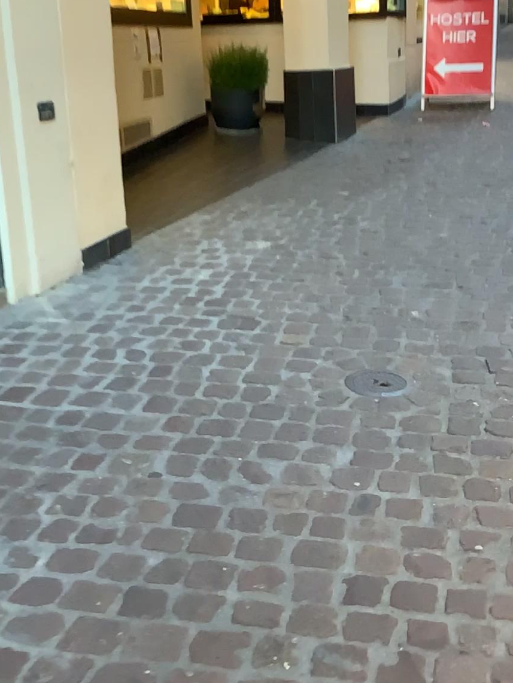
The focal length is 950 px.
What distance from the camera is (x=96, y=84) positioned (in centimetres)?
412

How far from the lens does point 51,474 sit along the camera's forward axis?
8.14 feet

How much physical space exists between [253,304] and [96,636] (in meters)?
1.95

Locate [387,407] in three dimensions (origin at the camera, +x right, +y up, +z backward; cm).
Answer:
(38, -19, -277)

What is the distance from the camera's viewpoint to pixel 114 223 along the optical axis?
173 inches

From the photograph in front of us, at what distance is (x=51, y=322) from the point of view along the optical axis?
3.55m

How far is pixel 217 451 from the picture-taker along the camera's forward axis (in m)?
2.56

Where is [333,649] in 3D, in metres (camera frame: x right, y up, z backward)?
(0.14, -0.56, -1.81)

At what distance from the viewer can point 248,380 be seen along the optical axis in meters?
2.99

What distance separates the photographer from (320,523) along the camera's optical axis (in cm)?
222

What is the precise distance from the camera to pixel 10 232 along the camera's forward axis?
368cm

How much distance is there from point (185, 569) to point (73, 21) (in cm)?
266

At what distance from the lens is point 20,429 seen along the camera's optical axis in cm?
272

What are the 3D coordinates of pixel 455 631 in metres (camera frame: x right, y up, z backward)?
(0.38, -0.54, -1.85)
